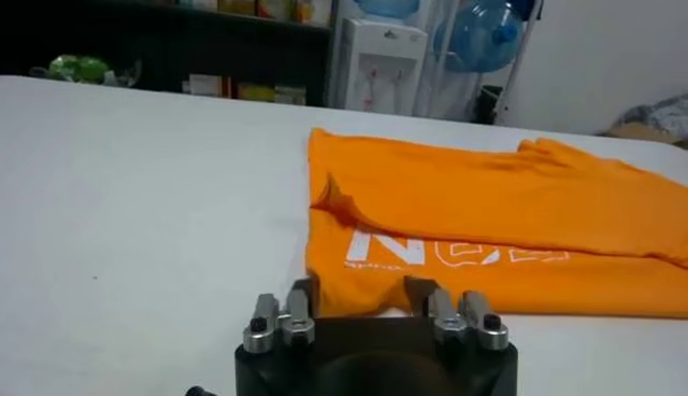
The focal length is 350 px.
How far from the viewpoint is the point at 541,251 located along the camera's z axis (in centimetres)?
30.9

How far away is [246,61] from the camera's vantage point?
1.660m

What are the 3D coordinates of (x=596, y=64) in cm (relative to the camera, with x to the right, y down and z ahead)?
(136.7, -75.2, 191.9)

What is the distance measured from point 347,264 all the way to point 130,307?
141 mm

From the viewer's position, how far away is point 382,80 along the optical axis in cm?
144.5

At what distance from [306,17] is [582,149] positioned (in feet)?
3.883

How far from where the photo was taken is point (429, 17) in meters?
1.651

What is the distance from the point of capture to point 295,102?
1.664 meters

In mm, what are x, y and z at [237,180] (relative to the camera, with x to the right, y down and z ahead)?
(-111, -21, 355)

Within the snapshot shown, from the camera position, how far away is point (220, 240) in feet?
0.899

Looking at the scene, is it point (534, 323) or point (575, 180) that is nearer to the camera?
point (534, 323)

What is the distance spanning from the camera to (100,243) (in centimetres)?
25.3

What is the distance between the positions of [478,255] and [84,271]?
0.290 metres

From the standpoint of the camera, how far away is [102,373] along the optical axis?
17.5 cm

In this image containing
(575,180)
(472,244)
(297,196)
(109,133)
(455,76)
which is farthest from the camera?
(455,76)

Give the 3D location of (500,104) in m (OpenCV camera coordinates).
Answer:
(0.713, -0.448, 1.637)

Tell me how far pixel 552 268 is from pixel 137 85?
180.6 cm

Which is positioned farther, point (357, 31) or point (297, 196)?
point (357, 31)

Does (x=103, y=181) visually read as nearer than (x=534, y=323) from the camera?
No

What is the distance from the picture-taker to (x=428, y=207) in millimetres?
354

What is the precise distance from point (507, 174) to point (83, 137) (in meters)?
0.506

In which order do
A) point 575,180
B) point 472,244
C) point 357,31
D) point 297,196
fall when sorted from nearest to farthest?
point 472,244 < point 297,196 < point 575,180 < point 357,31

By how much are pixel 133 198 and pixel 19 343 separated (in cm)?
14.6
